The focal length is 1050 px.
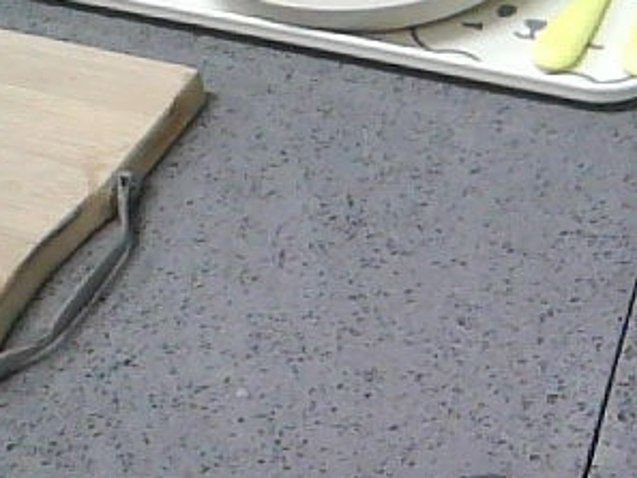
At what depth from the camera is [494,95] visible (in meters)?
0.470

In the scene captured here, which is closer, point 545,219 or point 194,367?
point 194,367

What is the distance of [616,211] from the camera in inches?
16.08

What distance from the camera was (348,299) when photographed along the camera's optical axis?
394 millimetres

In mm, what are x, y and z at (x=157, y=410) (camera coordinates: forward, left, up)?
(370, 55, -59)

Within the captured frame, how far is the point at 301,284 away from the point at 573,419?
117mm

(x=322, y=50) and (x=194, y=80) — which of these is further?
(x=322, y=50)

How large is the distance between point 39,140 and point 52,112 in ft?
0.062

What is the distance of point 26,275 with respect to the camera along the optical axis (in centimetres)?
40.8

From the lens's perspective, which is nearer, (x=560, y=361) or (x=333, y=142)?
(x=560, y=361)

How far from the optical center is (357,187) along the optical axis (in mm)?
437

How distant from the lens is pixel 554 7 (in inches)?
19.93

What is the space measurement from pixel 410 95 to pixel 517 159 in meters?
0.066

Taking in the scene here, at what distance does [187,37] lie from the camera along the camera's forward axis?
52.9 cm

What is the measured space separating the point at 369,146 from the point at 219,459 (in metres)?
0.161

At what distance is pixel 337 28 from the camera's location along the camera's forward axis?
506 mm

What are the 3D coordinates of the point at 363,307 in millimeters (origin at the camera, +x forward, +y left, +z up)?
(390, -17, -25)

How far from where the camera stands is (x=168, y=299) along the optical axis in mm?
407

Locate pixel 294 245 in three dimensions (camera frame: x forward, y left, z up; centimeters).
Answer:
(41.8, 0.9, -0.3)

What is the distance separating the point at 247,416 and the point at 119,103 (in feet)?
0.554

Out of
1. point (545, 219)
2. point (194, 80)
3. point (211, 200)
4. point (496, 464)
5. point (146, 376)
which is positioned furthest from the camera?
point (194, 80)

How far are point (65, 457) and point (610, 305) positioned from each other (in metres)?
0.195

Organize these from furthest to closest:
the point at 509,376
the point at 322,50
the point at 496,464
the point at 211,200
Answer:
the point at 322,50, the point at 211,200, the point at 509,376, the point at 496,464
